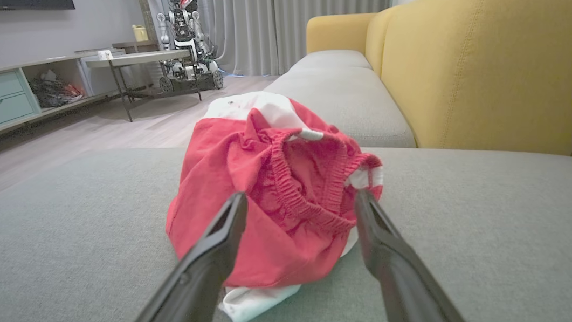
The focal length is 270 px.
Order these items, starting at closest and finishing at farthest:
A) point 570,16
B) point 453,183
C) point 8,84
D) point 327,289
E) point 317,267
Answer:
point 317,267 < point 327,289 < point 453,183 < point 570,16 < point 8,84

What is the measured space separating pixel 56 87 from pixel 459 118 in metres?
2.701

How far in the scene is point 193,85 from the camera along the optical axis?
2675 mm

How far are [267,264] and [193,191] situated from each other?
8.3 centimetres

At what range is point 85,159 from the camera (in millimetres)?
534

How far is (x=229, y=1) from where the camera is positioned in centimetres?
325.0

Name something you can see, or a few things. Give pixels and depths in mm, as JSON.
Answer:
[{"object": "gathered elastic waistband", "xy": [284, 187], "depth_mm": 190}]

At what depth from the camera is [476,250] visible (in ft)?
0.808

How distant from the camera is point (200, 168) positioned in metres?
0.213

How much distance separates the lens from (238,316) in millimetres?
187

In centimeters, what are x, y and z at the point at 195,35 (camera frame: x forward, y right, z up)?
(264.8, -88.9, 123.5)

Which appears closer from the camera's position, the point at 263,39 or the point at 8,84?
the point at 8,84

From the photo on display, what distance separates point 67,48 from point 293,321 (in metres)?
2.992

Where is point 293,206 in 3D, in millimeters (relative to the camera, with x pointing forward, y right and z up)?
(189, 6, -32)

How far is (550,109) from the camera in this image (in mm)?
464

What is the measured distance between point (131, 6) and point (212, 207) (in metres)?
3.539

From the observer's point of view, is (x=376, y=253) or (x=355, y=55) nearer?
(x=376, y=253)

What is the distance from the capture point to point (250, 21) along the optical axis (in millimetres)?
3287
